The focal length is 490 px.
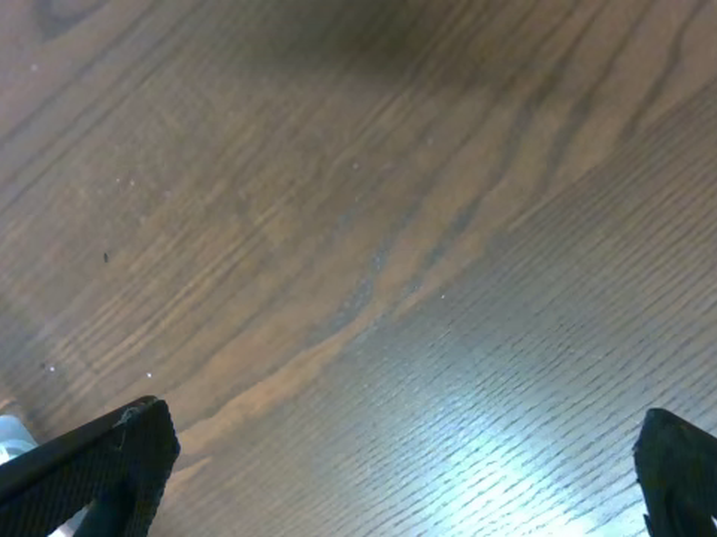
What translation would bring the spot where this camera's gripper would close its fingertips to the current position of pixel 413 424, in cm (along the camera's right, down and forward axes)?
(2.2, 4.9, 16.5)

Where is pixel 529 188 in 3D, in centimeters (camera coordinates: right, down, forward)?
(8.4, -3.9, 23.2)

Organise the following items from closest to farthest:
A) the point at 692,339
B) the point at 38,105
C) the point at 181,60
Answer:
1. the point at 692,339
2. the point at 181,60
3. the point at 38,105

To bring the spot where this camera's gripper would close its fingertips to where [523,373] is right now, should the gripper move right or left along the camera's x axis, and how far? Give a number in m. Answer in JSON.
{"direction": "right", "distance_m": 0.077}

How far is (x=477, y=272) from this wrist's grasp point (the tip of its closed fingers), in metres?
0.160

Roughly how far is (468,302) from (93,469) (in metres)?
0.194

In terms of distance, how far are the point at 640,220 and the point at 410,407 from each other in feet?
0.491

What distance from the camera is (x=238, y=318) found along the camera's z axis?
280mm

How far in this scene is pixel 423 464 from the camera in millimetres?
260

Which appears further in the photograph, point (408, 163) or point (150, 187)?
point (150, 187)

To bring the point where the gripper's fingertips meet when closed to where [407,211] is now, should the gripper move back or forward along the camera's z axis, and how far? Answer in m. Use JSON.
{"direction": "forward", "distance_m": 0.154}

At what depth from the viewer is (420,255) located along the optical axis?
0.817 ft

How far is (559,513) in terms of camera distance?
0.799 ft

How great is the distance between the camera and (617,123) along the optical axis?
21.8 centimetres

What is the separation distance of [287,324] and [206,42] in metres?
0.159

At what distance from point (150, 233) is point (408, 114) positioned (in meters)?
0.162

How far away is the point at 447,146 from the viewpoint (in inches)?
9.46

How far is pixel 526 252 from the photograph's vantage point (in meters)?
0.235

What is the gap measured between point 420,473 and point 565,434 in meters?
0.080

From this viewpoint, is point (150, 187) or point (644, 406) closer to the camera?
point (644, 406)

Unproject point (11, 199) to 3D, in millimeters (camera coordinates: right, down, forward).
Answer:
(-211, -42, 311)

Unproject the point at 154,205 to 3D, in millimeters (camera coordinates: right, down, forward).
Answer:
(-116, -36, 286)

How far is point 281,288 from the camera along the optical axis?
10.67 inches

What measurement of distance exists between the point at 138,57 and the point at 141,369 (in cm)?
18.0

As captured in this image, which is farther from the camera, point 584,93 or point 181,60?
point 181,60

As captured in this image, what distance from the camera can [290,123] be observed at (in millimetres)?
260

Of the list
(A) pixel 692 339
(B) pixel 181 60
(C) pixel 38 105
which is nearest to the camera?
(A) pixel 692 339
